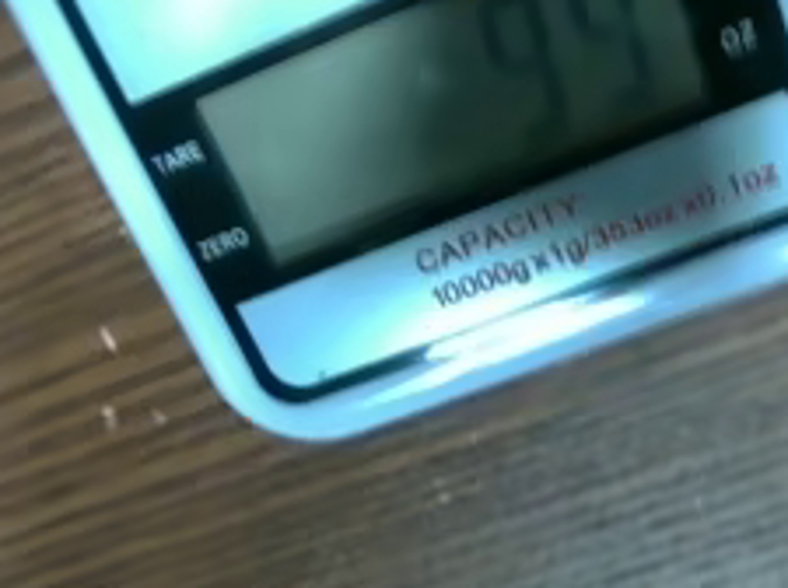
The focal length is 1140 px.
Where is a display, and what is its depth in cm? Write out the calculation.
Location: (527, 64)
Edge pixels: (240, 183), (683, 8)
Span in the image = √((683 - 240)² + (183 - 8)²) = 476 px
True span ≈ 5.0 cm
Depth = focal length · true span / span in the image = 1140 · 5.0 / 476 = 12.0 cm
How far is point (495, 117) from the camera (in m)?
0.12
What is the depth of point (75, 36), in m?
0.12
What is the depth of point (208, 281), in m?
0.13
